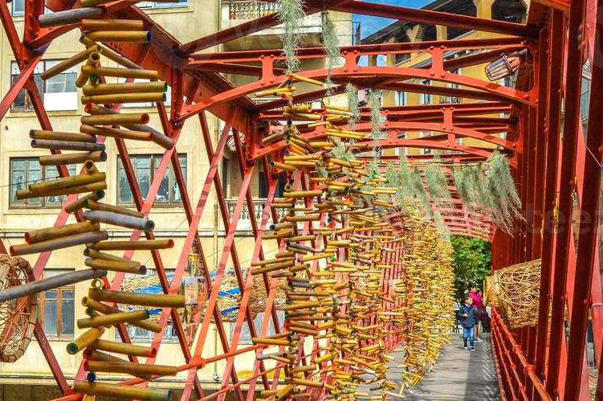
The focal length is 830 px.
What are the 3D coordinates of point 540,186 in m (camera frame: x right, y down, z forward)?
(1.80, -0.10, 6.41)

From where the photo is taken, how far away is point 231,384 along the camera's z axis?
264 inches

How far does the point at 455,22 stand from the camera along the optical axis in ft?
20.7

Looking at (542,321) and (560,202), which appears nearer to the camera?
(560,202)

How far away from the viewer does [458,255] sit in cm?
2894

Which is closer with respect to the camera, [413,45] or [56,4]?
[56,4]

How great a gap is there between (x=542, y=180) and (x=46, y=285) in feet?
15.7

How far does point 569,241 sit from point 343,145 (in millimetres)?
2651

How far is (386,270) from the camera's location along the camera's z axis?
12857 mm

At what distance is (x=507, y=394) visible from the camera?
36.4 feet

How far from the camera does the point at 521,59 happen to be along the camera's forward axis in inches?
326

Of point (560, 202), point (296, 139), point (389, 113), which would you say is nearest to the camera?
point (560, 202)

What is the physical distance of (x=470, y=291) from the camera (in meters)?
23.7

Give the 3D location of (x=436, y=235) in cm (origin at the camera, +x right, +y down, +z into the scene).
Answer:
(225, 59, 1407)

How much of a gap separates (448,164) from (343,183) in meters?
9.92

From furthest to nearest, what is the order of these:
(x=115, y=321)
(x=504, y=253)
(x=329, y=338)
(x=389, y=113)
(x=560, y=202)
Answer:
1. (x=504, y=253)
2. (x=389, y=113)
3. (x=329, y=338)
4. (x=560, y=202)
5. (x=115, y=321)

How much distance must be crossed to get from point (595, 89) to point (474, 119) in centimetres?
869

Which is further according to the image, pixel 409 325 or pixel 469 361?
pixel 469 361

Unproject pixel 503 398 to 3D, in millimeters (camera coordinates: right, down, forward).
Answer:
(2704, 2678, 11250)

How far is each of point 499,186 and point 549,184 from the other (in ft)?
19.6

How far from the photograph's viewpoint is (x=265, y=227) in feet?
25.2

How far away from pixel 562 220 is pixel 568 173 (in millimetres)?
218

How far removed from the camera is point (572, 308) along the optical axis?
3.31 m
